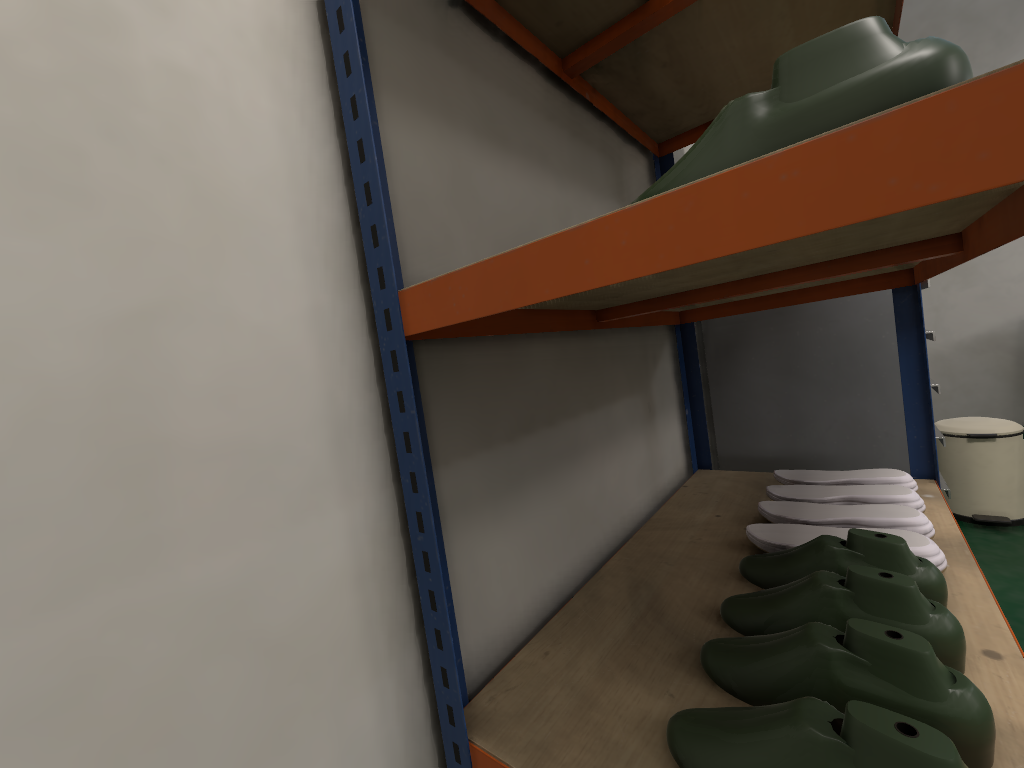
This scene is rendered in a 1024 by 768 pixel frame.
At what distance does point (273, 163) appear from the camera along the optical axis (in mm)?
351

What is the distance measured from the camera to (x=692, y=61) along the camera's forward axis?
76.5 centimetres

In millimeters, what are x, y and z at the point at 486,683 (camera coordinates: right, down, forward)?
(-30, 347, 488)

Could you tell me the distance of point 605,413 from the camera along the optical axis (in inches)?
30.29

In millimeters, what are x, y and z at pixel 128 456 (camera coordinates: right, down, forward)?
(-243, 46, 267)

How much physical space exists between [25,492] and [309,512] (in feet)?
0.530

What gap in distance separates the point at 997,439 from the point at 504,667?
2.103 meters

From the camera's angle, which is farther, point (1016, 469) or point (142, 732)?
point (1016, 469)

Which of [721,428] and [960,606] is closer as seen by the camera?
[960,606]

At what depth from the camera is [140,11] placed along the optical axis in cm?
29.0

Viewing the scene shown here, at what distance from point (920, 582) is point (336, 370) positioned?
65.4 centimetres

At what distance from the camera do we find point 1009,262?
7.301ft

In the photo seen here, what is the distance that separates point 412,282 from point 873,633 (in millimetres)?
524

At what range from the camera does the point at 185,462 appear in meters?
0.289

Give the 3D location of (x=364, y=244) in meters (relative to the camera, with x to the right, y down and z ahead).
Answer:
(-0.137, -0.130, 0.393)

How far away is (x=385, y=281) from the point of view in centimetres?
38.0

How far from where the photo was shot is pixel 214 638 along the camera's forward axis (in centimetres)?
29.4

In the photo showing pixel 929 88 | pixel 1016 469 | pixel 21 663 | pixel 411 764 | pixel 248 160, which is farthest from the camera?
pixel 1016 469

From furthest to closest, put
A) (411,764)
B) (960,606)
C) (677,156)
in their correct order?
1. (677,156)
2. (960,606)
3. (411,764)

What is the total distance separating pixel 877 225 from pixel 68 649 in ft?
2.102

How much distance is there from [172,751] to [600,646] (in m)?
0.400

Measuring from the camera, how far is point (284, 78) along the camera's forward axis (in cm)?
36.4

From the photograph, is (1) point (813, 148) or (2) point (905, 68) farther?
(2) point (905, 68)
